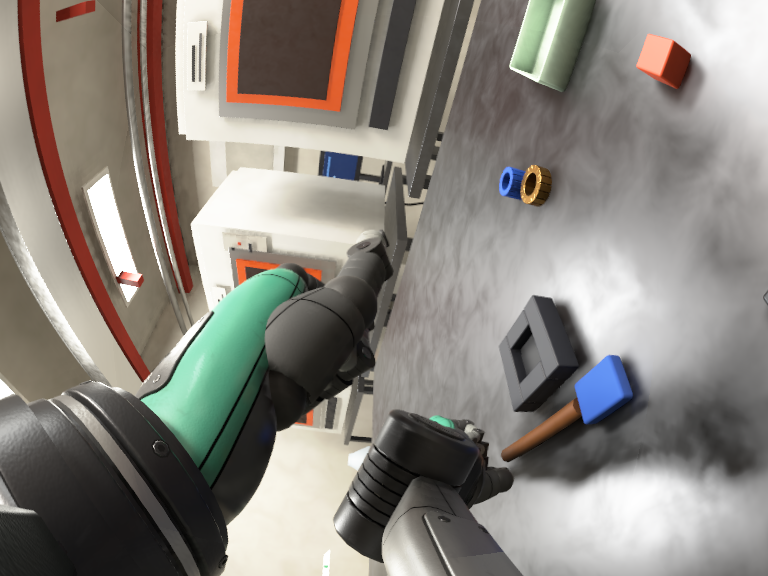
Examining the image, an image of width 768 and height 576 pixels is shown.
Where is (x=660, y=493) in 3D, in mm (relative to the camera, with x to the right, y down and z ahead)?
(165, 123, 135)

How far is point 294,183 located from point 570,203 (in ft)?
6.591

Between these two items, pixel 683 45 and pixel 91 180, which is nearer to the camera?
pixel 683 45

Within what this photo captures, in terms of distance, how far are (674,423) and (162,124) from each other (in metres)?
4.785

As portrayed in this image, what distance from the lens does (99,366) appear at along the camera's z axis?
235.0cm

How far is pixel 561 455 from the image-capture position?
0.796 feet

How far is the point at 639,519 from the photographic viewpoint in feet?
0.466

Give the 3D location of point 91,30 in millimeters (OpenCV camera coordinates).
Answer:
(-2849, -2508, 1834)

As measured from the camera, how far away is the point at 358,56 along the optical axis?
3.576 ft

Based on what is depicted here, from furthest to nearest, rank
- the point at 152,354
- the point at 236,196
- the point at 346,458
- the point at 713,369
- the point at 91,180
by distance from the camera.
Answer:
the point at 152,354 → the point at 346,458 → the point at 91,180 → the point at 236,196 → the point at 713,369

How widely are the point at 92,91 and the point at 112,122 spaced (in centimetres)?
53.5

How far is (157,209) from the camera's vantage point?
400.3 cm

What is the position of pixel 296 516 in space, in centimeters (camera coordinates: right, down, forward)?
(-100.1, 261.4, 329.9)

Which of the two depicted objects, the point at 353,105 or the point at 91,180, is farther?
the point at 91,180

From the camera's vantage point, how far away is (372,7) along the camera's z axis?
956 mm

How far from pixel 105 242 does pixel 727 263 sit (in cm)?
420.2

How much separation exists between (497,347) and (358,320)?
0.330 metres

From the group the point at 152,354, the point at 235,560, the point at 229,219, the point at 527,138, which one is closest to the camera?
the point at 527,138

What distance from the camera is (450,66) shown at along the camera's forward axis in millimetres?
1061

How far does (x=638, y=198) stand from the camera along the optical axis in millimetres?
198

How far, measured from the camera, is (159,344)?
4.479 m

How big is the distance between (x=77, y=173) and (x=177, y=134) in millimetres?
1957

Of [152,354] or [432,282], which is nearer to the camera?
[432,282]
